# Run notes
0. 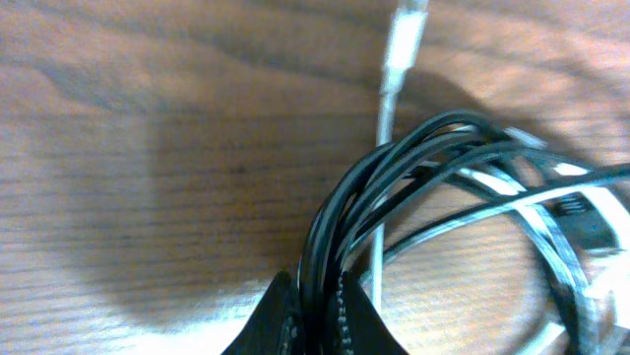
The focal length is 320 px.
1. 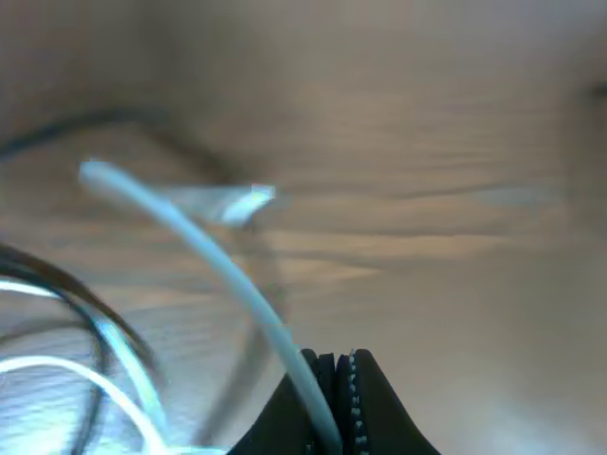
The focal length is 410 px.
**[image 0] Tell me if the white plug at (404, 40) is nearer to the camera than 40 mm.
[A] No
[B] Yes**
A

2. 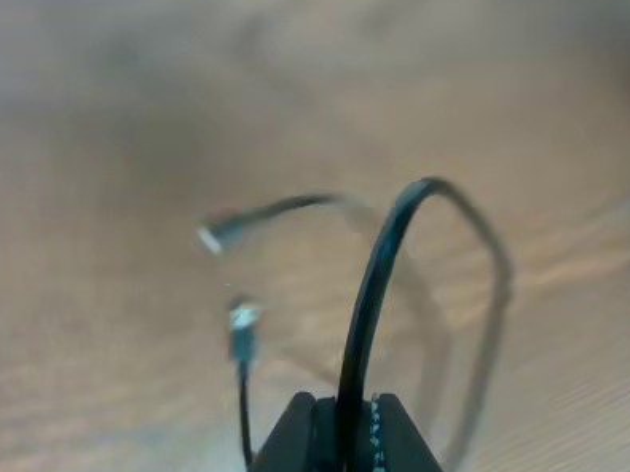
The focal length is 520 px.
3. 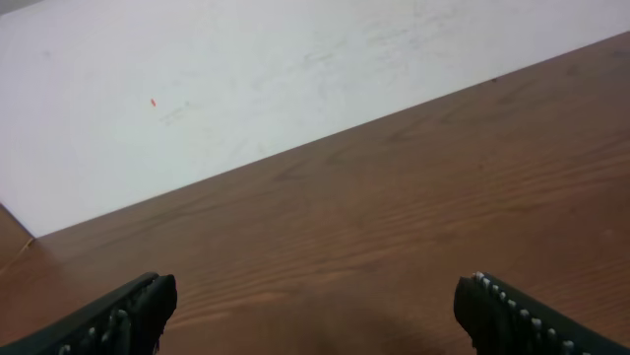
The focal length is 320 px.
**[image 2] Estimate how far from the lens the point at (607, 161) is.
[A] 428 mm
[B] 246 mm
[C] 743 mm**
A

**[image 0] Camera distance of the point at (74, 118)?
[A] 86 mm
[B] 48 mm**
A

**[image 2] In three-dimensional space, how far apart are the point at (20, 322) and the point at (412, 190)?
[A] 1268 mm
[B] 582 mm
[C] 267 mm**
C

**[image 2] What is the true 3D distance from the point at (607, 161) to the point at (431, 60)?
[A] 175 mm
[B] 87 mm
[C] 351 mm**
A

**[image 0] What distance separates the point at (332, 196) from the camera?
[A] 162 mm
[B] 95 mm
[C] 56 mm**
B

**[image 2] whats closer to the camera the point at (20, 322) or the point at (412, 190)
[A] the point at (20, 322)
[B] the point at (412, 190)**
A

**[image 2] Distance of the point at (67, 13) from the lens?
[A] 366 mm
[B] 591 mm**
A

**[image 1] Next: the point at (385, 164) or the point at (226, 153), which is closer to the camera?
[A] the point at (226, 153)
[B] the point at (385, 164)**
A

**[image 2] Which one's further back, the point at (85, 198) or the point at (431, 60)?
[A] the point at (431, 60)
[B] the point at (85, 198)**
A

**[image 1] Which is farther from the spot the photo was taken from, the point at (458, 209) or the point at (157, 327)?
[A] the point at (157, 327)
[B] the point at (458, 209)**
B

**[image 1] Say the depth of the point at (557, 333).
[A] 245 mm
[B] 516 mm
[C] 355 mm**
C

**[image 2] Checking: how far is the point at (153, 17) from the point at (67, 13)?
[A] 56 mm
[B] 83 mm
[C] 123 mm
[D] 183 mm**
A

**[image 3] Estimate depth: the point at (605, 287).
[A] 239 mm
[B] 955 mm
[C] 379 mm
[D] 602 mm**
A

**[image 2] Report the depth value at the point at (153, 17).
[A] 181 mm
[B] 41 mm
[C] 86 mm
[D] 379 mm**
D

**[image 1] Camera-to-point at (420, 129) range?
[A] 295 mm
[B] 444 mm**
A

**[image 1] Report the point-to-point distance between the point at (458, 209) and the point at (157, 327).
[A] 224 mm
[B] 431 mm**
A

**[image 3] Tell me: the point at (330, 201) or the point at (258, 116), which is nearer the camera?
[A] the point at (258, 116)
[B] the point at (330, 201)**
B

